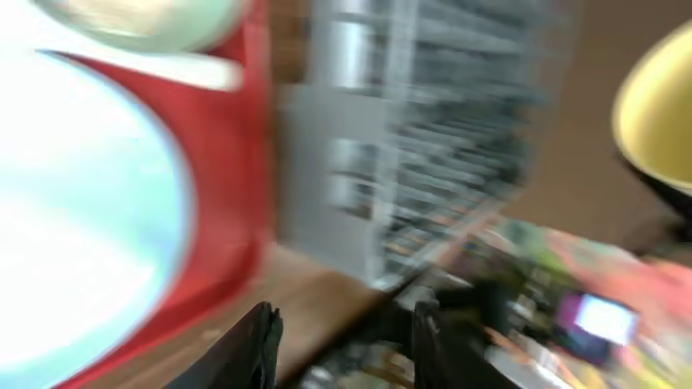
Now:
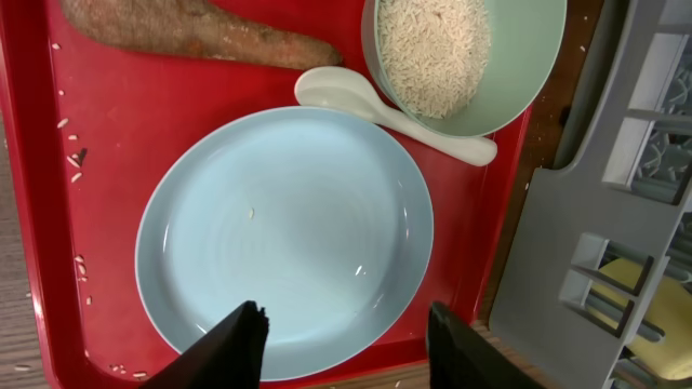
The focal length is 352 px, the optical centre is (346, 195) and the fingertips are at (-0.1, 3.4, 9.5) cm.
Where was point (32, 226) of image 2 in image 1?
out of view
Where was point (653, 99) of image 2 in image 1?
[361, 4]
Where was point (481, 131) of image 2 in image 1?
[182, 43]
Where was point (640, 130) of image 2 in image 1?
[355, 34]
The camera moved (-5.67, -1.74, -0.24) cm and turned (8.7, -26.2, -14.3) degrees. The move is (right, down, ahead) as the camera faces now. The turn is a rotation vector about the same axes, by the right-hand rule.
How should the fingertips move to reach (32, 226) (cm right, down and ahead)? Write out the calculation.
Same point in image 1: out of view, so can't triangulate
Depth ≈ 16.8 cm
Right of the camera ≈ -15.2 cm
Down from the camera ≈ 1.5 cm
From the fingertips = (right, down, depth) - fingertips = (-15.2, 1.5, 16.8) - (-0.1, 3.4, 9.5) = (-15.1, -1.9, 7.3) cm
Between the fingers? no
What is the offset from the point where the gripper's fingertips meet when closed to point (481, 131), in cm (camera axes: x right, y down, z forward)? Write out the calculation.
Same point in image 1: (182, 43)
Lens distortion: small
Corrected for the turn = (182, 43) rotated by (-8.7, 26.2, 14.3) degrees = (386, 99)
Parallax in x = 386 - 481 = -95 px
Pixels from centre = 386 - 346 = 40 px
Depth = (focal length · move right - pixels from centre · move ahead) / parallax = (352 · (-5.67) - 40 · (-0.24)) / (-95) = (-1995.84 - (-9.6)) / (-95) = -1986.24 / (-95) = 20.9 cm
Right of the camera = (x - centre x) · depth / focal length = (481 - 346) · 20.9 / 352 = 8.0 cm
Down from the camera = (y - centre y) · depth / focal length = (131 - 195) · 20.9 / 352 = -3.8 cm
From the fingertips = (right, down, depth) - fingertips = (8.0, -3.8, 20.9) - (-0.1, 3.4, 9.5) = (8.1, -7.2, 11.4) cm
Between the fingers? no
